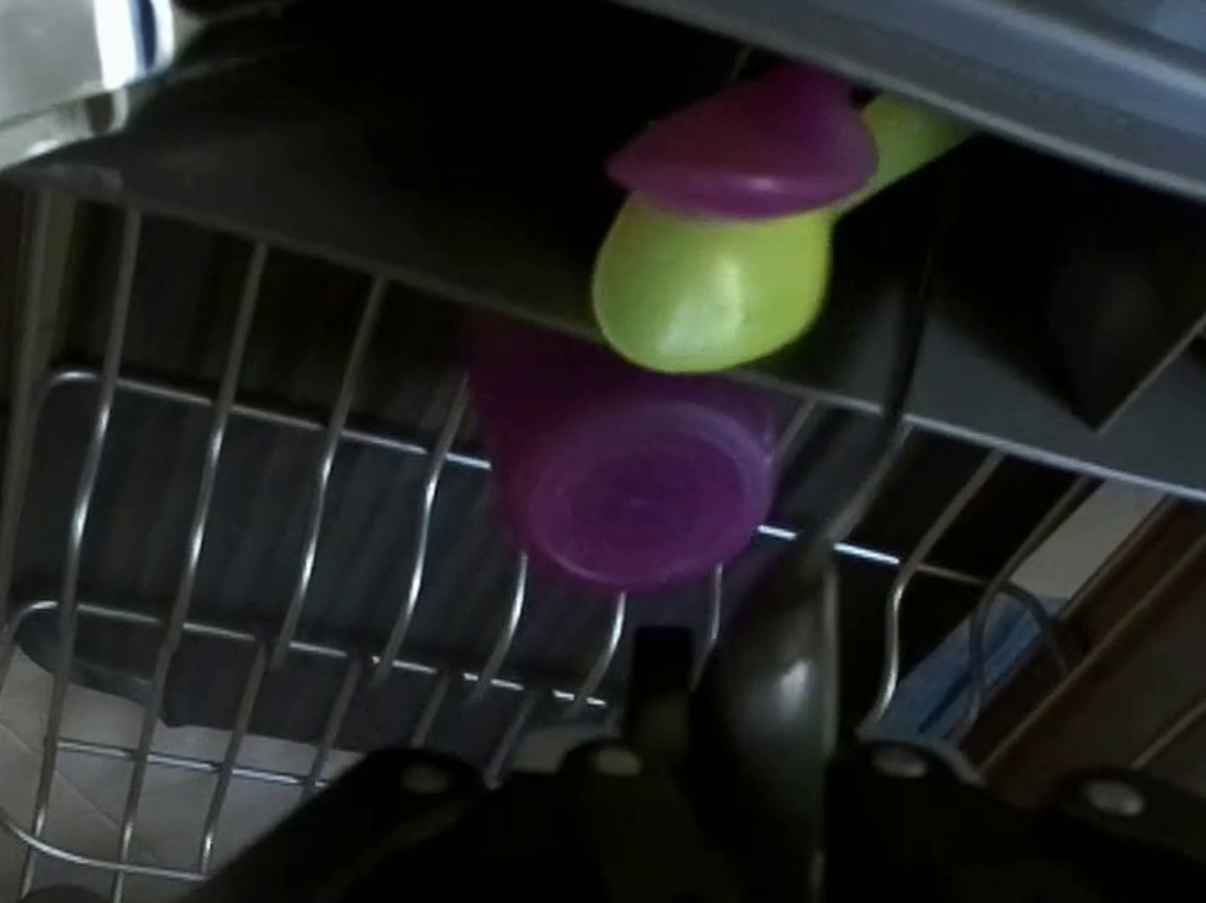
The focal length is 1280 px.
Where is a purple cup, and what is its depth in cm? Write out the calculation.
Pixel: (631, 448)
Opposite edges: (482, 435), (767, 512)
Apparent size = √((767 − 482)² + (512 − 435)²) = 295 px
Real size ≈ 6.2 cm
Depth = focal length × real size / apparent size = 1280 × 6.2 / 295 = 26.9 cm
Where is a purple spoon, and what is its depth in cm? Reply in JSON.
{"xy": [755, 154], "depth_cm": 16.0}
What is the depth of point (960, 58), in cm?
20.3
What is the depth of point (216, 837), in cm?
49.3
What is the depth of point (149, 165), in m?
0.193
